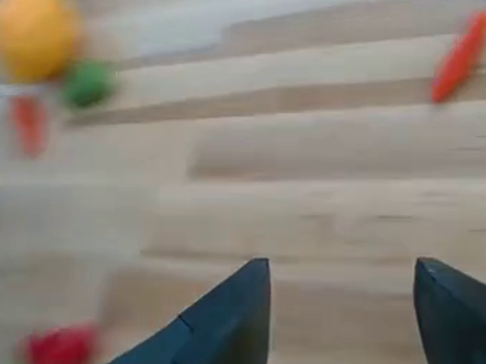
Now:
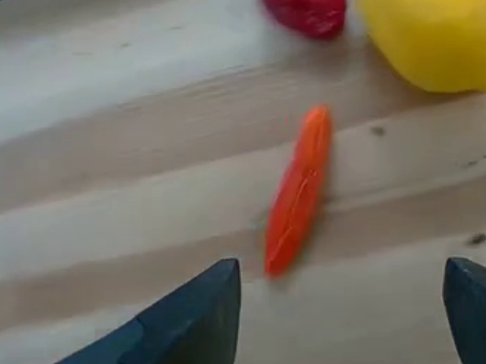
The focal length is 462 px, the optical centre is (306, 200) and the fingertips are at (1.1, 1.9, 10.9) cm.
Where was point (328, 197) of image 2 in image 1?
[480, 65]
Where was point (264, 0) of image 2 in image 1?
out of view
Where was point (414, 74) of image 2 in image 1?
out of view
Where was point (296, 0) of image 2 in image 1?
out of view
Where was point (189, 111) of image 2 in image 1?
[399, 8]
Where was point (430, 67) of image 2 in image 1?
out of view
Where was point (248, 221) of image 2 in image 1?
[425, 73]
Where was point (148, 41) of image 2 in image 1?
out of view
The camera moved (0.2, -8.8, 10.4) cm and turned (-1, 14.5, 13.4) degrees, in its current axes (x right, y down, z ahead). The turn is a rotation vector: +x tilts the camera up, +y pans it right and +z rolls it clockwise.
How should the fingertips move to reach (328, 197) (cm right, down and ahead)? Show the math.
Same point in image 1: (480, 65)
Lens distortion: small
With the camera's turn undone = (480, 65) rotated by (1, -14.5, -13.4) degrees = (323, 42)
Parallax in y = 42 - 197 = -155 px
Pixels from centre = 42 - 200 = -158 px
Depth = (focal length · move down - pixels from centre · move ahead) / parallax = (462 · (-8.8) - (-158) · 10.4) / (-155) = (-4065.6 - (-1643.2)) / (-155) = -2422.4 / (-155) = 15.6 cm
Right of the camera = (x - centre x) · depth / focal length = (328 - 306) · 15.6 / 462 = 0.7 cm
Down from the camera = (y - centre y) · depth / focal length = (197 - 200) · 15.6 / 462 = -0.1 cm
From the fingertips = (right, down, depth) - fingertips = (0.7, -0.1, 15.6) - (1.1, 1.9, 10.9) = (-0.4, -2.0, 4.7) cm
Between the fingers? no
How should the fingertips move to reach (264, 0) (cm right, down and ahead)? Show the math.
Same point in image 1: out of view, so can't triangulate
Estimated depth ≈ 17.1 cm
Right of the camera = (x - centre x) · depth / focal length = (264 - 306) · 17.1 / 462 = -1.6 cm
Down from the camera = (y - centre y) · depth / focal length = (0 - 200) · 17.1 / 462 = -7.4 cm
From the fingertips = (right, down, depth) - fingertips = (-1.6, -7.4, 17.1) - (1.1, 1.9, 10.9) = (-2.7, -9.3, 6.2) cm
Between the fingers? no
